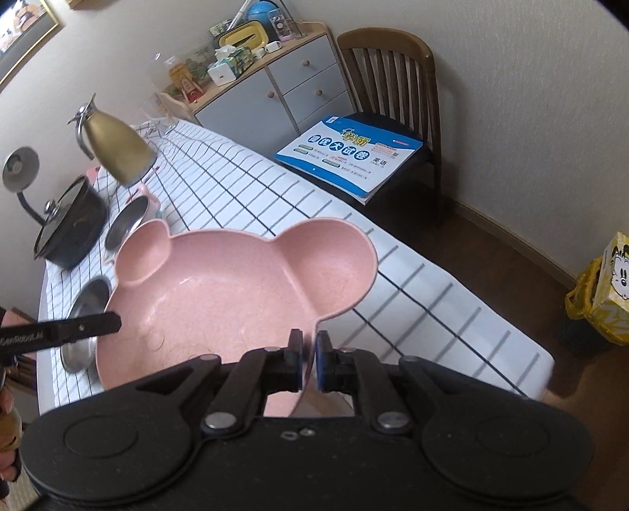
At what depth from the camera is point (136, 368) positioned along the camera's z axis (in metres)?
0.182

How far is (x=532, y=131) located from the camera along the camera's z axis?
546mm

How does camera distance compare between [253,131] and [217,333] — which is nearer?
[217,333]

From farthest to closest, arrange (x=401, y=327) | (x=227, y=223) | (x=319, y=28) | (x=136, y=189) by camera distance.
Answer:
(x=319, y=28), (x=136, y=189), (x=227, y=223), (x=401, y=327)

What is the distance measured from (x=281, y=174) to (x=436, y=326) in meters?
0.322

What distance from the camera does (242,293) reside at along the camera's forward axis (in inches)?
7.40

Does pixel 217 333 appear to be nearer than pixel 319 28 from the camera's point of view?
Yes

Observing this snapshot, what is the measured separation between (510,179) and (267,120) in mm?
839

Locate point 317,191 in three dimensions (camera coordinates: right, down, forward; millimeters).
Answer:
(11, -106, 391)

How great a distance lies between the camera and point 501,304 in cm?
88.8

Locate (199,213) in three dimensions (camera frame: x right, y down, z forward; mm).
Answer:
(-188, -96, 473)

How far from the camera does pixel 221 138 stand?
1.963 ft

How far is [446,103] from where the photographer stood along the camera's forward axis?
2.383ft

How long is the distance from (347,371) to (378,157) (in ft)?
2.667

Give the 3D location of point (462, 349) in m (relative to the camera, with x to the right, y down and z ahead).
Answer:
(0.136, 0.072, 0.228)

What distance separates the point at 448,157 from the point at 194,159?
847 millimetres

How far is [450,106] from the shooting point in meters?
0.726

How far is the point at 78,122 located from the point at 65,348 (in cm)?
55.3

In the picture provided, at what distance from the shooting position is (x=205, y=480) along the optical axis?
3.8 centimetres

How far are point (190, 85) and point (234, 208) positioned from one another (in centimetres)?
65.4

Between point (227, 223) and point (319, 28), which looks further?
point (319, 28)

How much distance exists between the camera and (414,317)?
10.22 inches

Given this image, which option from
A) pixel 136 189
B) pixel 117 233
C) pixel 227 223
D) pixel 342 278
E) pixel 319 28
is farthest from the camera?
pixel 319 28
